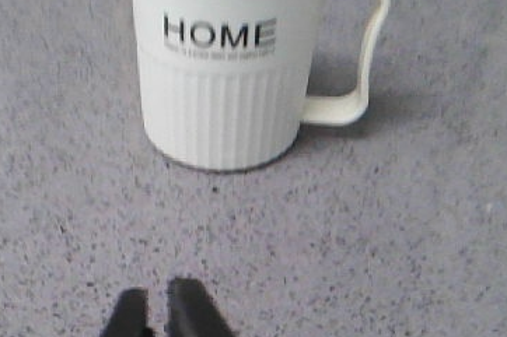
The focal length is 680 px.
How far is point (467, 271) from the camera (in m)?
0.261
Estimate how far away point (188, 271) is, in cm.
26.4
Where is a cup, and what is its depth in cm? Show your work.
Pixel: (213, 99)
Edges: (137, 43), (381, 22)
Apparent size = √((381 − 137)² + (43 − 22)²) = 245 px
Real size ≈ 10.0 cm
Distance from the camera = focal length × real size / apparent size = 680 × 10.0 / 245 = 27.8 cm
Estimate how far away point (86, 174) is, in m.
0.312
